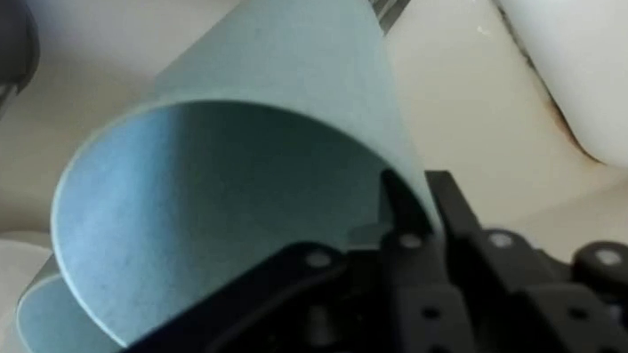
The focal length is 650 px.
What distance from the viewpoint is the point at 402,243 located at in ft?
0.421

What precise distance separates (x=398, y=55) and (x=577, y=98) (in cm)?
8.5

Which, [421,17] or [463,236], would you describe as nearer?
[463,236]

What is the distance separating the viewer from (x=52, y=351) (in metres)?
0.257

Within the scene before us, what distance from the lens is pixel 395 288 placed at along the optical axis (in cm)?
10.6

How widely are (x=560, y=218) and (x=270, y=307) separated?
0.928 feet

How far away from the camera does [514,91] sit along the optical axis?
0.312 m

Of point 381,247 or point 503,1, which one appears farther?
point 503,1

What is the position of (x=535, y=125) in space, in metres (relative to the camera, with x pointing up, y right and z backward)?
(0.025, 0.110, -0.325)

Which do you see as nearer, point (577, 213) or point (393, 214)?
point (393, 214)

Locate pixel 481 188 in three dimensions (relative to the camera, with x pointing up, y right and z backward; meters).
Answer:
(-0.006, 0.090, -0.355)

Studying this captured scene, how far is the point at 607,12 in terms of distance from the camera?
27.0cm

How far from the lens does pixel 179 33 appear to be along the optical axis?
0.985ft

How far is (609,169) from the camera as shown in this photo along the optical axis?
339mm

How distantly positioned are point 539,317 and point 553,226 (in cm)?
27.1

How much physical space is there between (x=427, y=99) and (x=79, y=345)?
0.191 metres

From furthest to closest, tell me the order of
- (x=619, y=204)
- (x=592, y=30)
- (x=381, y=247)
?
(x=619, y=204) > (x=592, y=30) > (x=381, y=247)

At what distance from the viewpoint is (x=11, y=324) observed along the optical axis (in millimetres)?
434

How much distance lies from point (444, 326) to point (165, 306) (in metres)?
0.100

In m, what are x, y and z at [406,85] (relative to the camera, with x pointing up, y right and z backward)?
(0.044, 0.045, -0.314)

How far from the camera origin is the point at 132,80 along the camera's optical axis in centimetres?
32.0

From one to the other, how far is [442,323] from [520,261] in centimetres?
3.2

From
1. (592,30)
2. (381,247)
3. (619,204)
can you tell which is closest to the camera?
(381,247)
